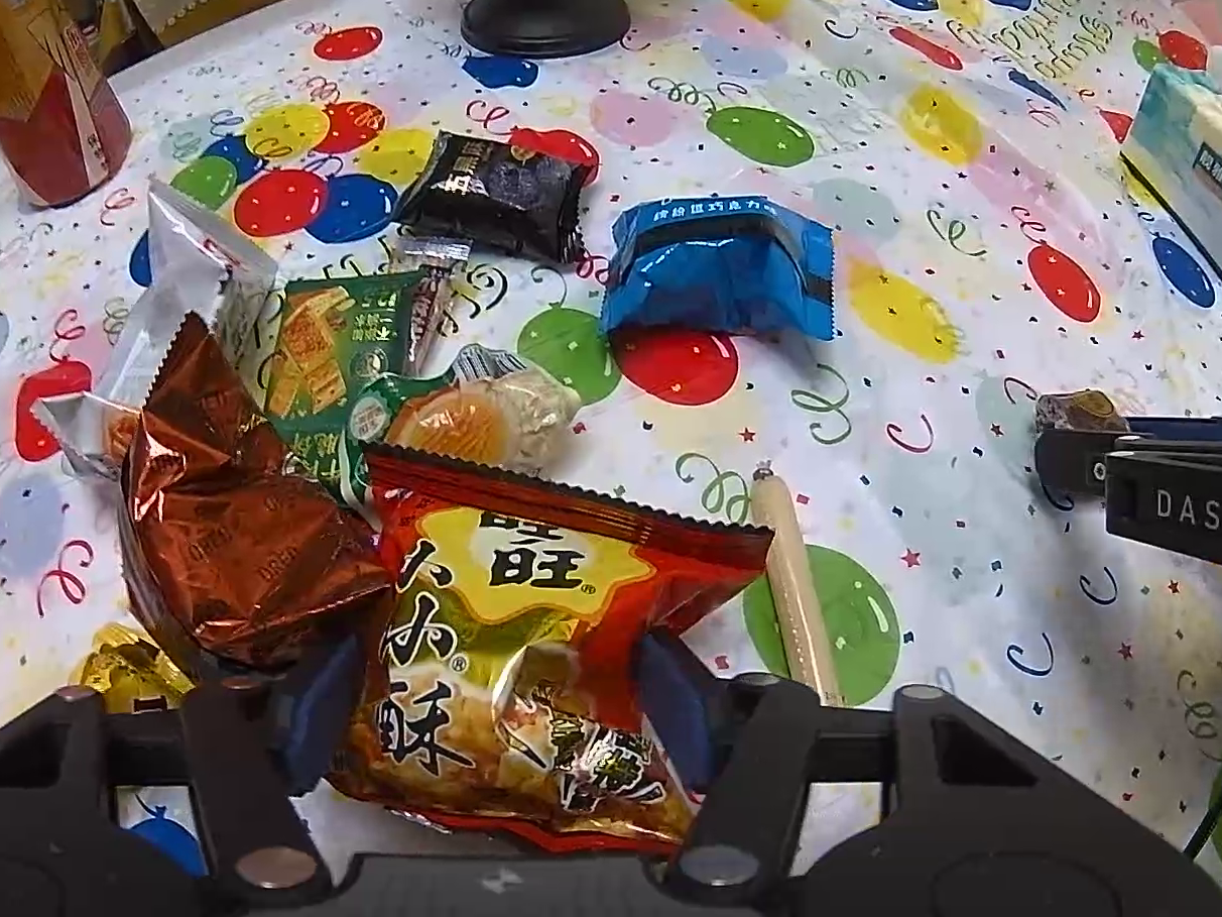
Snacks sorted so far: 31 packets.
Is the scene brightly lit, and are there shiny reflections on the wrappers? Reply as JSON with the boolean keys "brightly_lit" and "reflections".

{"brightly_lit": true, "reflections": true}

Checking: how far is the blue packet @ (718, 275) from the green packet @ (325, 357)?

13.1 cm

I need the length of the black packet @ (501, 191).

6.4 cm

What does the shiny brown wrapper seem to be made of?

Thin metallic foil or plastic film

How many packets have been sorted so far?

So far, 31 packets have been sorted.

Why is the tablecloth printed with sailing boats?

The tablecloth is actually printed with colourful balloons and streamers, not sailing boats.

